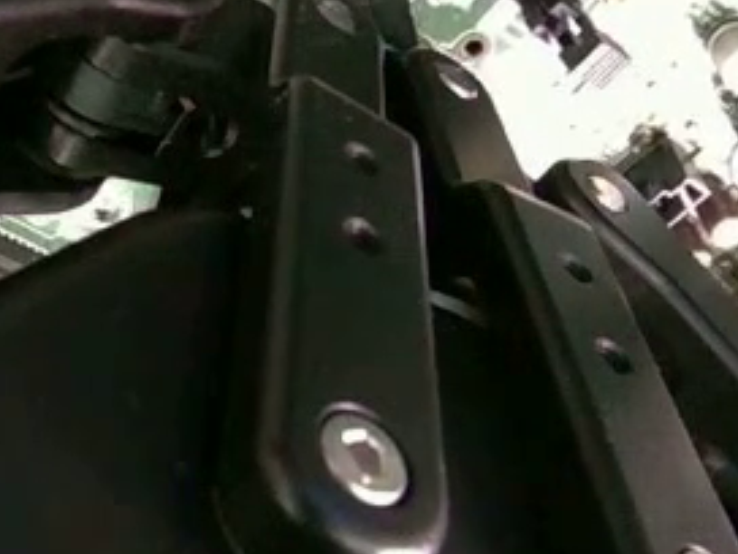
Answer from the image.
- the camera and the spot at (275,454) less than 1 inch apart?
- Nope.
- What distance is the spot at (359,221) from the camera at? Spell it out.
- Four inches.
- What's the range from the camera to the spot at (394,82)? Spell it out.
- Five inches.
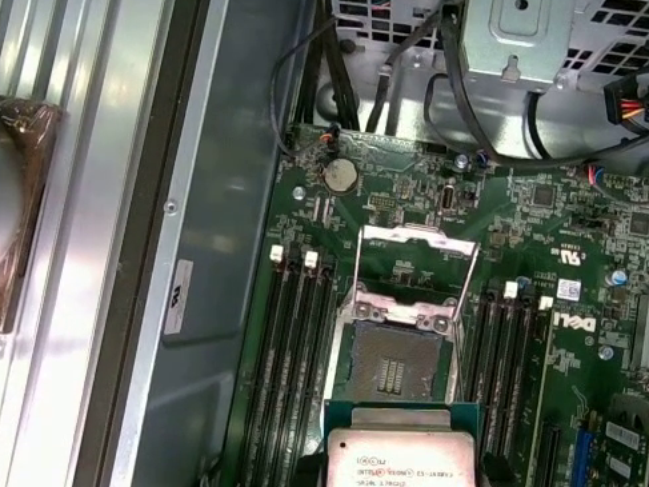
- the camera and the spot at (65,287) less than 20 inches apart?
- Yep.
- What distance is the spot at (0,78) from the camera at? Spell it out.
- Fifteen inches.
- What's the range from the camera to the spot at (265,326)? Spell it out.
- Thirteen inches.
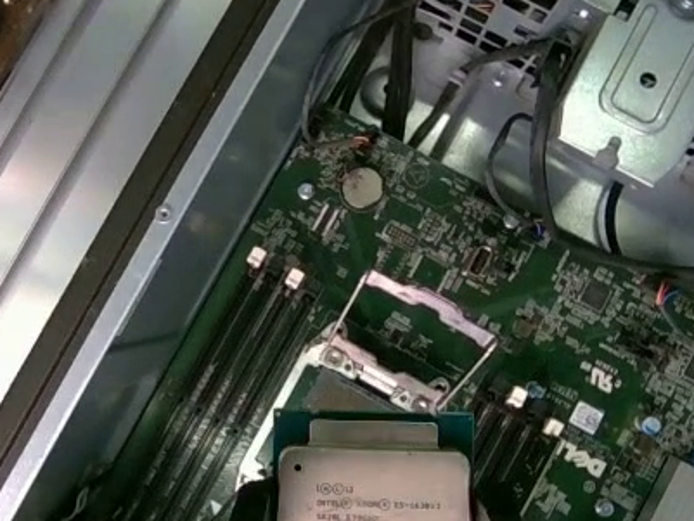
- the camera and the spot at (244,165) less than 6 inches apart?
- Nope.
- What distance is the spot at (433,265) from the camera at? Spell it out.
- Thirteen inches.
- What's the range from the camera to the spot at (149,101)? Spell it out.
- Fourteen inches.
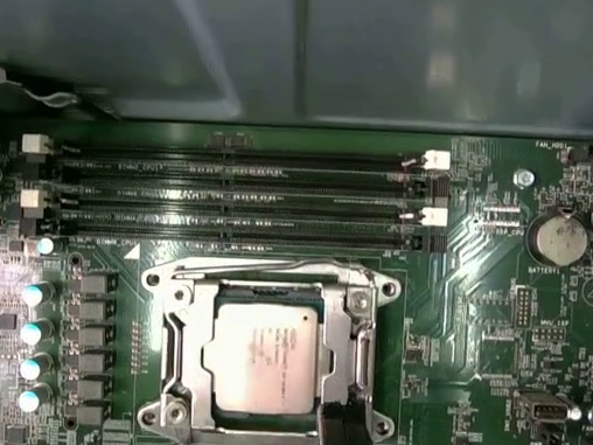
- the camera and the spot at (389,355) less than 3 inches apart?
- Nope.
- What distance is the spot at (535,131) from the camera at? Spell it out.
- Seven inches.
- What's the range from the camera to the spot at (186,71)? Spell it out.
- Six inches.
